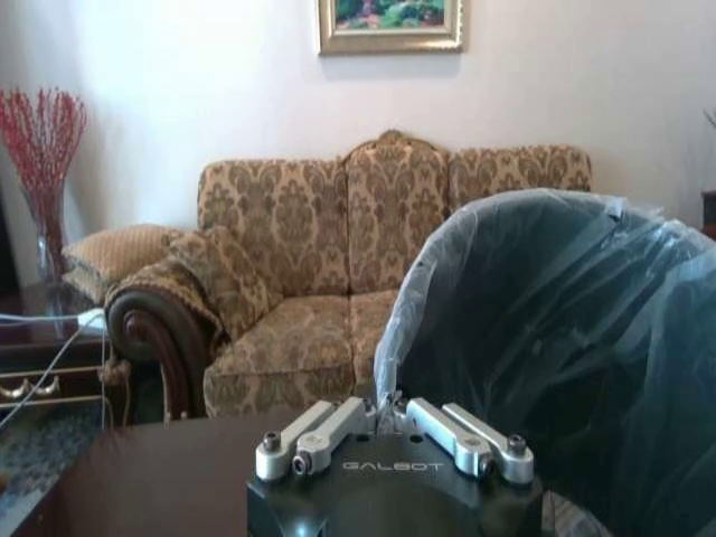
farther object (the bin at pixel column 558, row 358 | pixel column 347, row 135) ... Pixel column 347, row 135.
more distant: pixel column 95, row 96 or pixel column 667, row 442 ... Pixel column 95, row 96.
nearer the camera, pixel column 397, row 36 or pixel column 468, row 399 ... Pixel column 468, row 399.
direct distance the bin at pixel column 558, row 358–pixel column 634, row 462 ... 7.8 cm.
